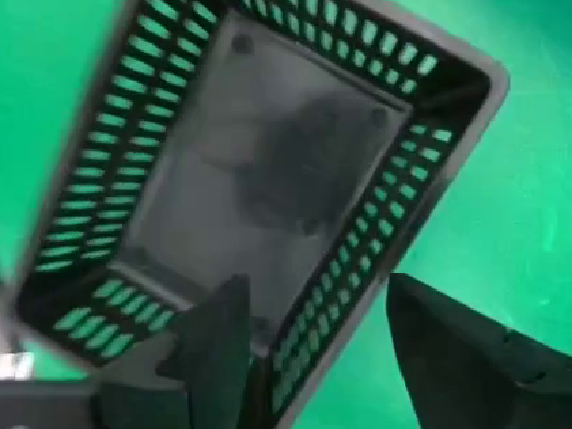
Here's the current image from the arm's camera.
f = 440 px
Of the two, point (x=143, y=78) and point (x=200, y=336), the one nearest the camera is point (x=200, y=336).
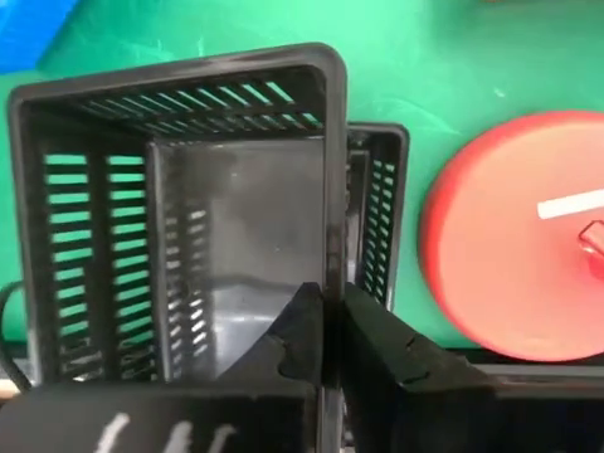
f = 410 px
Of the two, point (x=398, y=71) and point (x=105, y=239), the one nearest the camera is point (x=105, y=239).
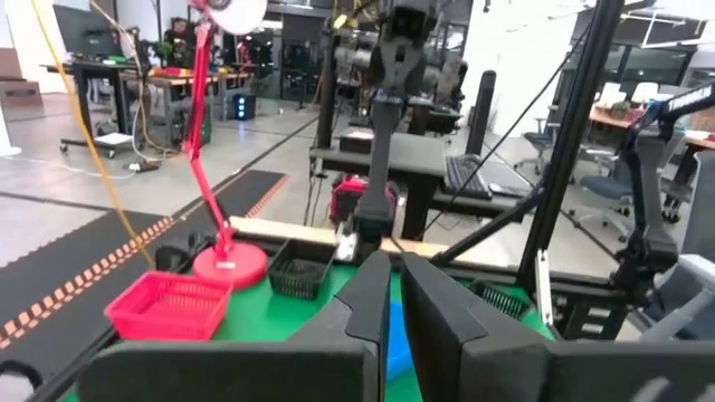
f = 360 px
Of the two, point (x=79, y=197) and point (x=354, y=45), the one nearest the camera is point (x=354, y=45).
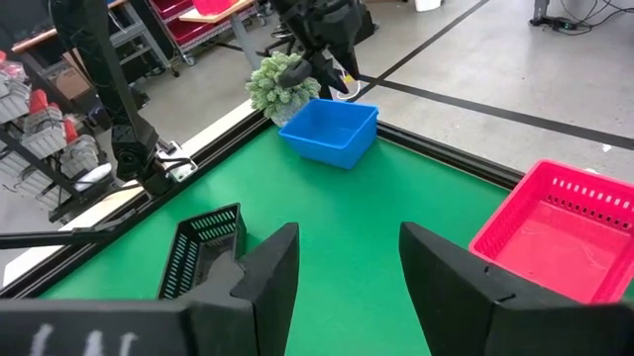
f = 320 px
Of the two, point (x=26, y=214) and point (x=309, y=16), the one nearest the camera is point (x=309, y=16).
